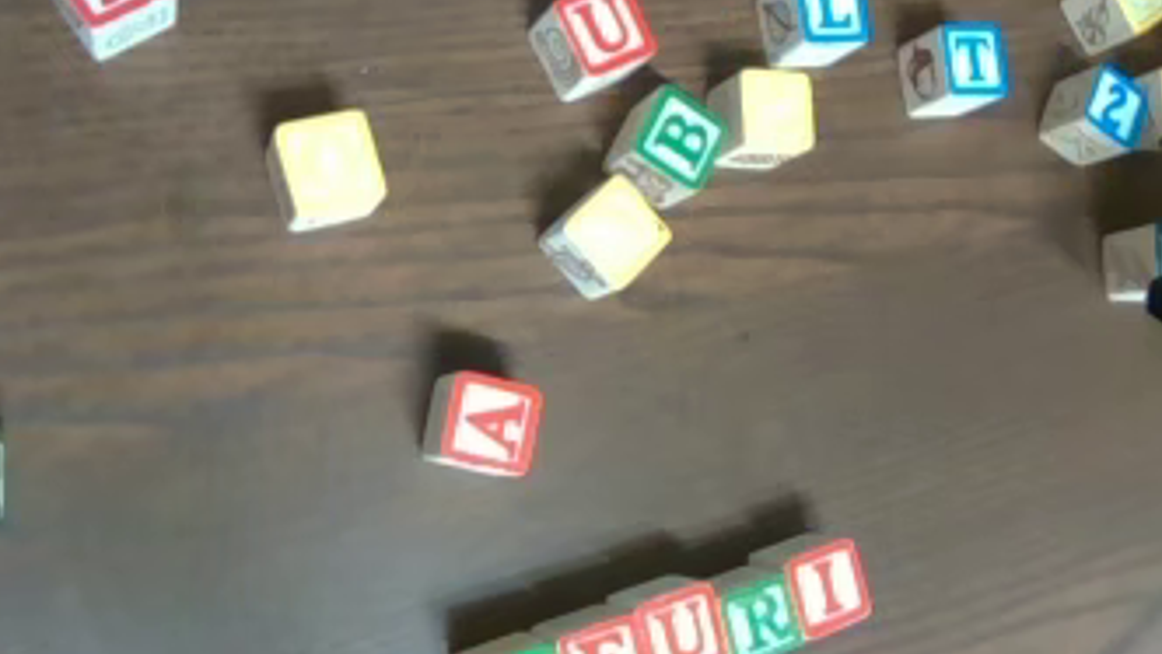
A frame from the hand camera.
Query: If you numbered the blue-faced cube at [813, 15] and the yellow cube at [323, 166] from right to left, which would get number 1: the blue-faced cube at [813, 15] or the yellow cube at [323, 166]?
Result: the blue-faced cube
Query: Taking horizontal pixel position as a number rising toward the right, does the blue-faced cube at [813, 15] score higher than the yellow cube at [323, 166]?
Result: yes
